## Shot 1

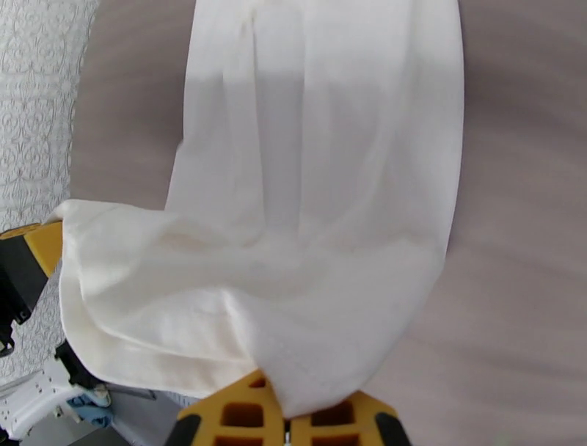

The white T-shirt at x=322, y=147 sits 25.2 cm from the camera.
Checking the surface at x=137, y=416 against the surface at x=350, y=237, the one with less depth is the surface at x=350, y=237.
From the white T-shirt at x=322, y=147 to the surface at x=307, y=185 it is 3.6 cm.
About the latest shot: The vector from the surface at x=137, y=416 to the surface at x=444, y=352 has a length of 68.8 cm.
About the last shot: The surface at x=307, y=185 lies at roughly 26.5 cm from the camera.
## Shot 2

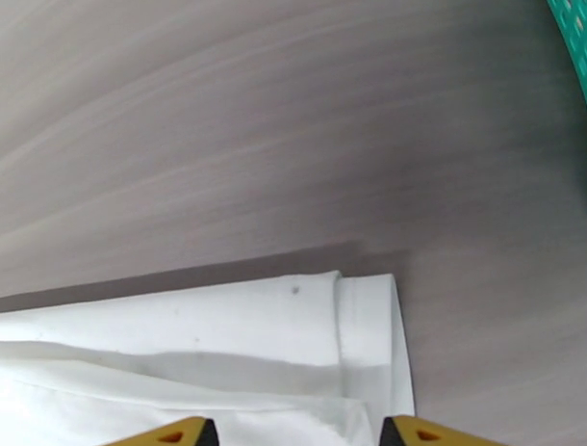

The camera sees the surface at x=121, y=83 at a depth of 18.9 cm.
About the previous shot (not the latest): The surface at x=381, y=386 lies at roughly 26.5 cm from the camera.
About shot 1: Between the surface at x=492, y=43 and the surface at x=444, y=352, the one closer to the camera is the surface at x=492, y=43.
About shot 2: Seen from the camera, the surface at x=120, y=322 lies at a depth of 18.0 cm.
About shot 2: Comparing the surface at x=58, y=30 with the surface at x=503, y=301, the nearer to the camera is the surface at x=503, y=301.
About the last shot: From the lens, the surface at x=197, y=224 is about 17.0 cm away.
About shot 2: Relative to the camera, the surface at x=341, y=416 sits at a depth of 14.8 cm.
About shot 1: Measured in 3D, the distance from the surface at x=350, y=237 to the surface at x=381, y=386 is 15.6 cm.
